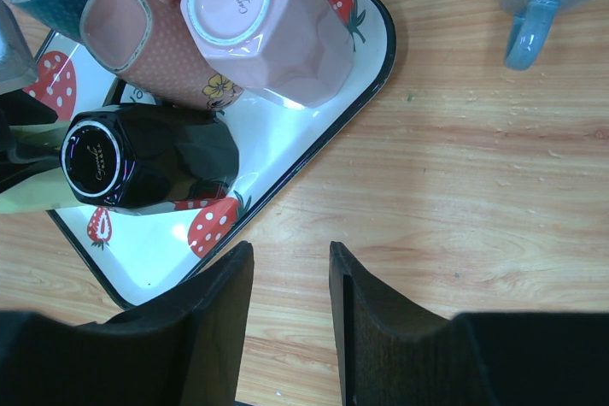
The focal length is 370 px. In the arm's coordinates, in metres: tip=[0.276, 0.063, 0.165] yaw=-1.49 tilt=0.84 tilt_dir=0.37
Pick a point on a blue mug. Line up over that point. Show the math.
Blue mug: pixel (53, 15)
Going straight down, the gripper lands at: (356, 213)
Gap right in the image ≈ -0.188 m
Gap up in the image ≈ 0.138 m
Image right, in the arm's axes = (cos(yaw), sin(yaw)) = (cos(-1.49), sin(-1.49)) = (0.081, -0.997)
Image up, in the arm's axes = (-sin(yaw), cos(yaw)) = (0.997, 0.081)
Move = gap right · image right + gap up · image up = -0.188 · (0.081, -0.997) + 0.138 · (0.997, 0.081) = (0.122, 0.199) m
Goal = tip + move = (0.276, 0.063) + (0.122, 0.199) = (0.398, 0.262) m
Distance to move = √(0.122² + 0.199²) = 0.233 m
Lined up before the move (within 0.02 m)? 0.233 ≥ 0.02, so no
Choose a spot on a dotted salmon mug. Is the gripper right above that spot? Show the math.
Dotted salmon mug: pixel (133, 28)
Going straight down, the gripper lands at: (356, 213)
Gap right in the image ≈ -0.111 m
Gap up in the image ≈ 0.115 m
Image right, in the arm's axes = (cos(yaw), sin(yaw)) = (cos(-1.49), sin(-1.49)) = (0.081, -0.997)
Image up, in the arm's axes = (-sin(yaw), cos(yaw)) = (0.997, 0.081)
Move = gap right · image right + gap up · image up = -0.111 · (0.081, -0.997) + 0.115 · (0.997, 0.081) = (0.106, 0.120) m
Goal = tip + move = (0.276, 0.063) + (0.106, 0.120) = (0.382, 0.183) m
Distance to move = √(0.106² + 0.120²) = 0.160 m
Lined up (within 0.02 m)? 0.160 ≥ 0.02, so no
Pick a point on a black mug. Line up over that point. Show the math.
Black mug: pixel (146, 151)
Going straight down, the gripper lands at: (356, 213)
Gap right in the image ≈ -0.112 m
Gap up in the image ≈ 0.045 m
Image right, in the arm's axes = (cos(yaw), sin(yaw)) = (cos(-1.49), sin(-1.49)) = (0.081, -0.997)
Image up, in the arm's axes = (-sin(yaw), cos(yaw)) = (0.997, 0.081)
Move = gap right · image right + gap up · image up = -0.112 · (0.081, -0.997) + 0.045 · (0.997, 0.081) = (0.036, 0.115) m
Goal = tip + move = (0.276, 0.063) + (0.036, 0.115) = (0.312, 0.178) m
Distance to move = √(0.036² + 0.115²) = 0.121 m
Lined up before the move (within 0.02 m)? 0.121 ≥ 0.02, so no
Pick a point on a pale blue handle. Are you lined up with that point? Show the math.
Pale blue handle: pixel (533, 20)
Going straight down, the gripper lands at: (356, 213)
Gap right in the image ≈ 0.102 m
Gap up in the image ≈ 0.107 m
Image right, in the arm's axes = (cos(yaw), sin(yaw)) = (cos(-1.49), sin(-1.49)) = (0.081, -0.997)
Image up, in the arm's axes = (-sin(yaw), cos(yaw)) = (0.997, 0.081)
Move = gap right · image right + gap up · image up = 0.102 · (0.081, -0.997) + 0.107 · (0.997, 0.081) = (0.115, -0.093) m
Goal = tip + move = (0.276, 0.063) + (0.115, -0.093) = (0.391, -0.030) m
Distance to move = √(0.115² + (-0.093)²) = 0.148 m
Lined up (within 0.02 m)? 0.148 ≥ 0.02, so no
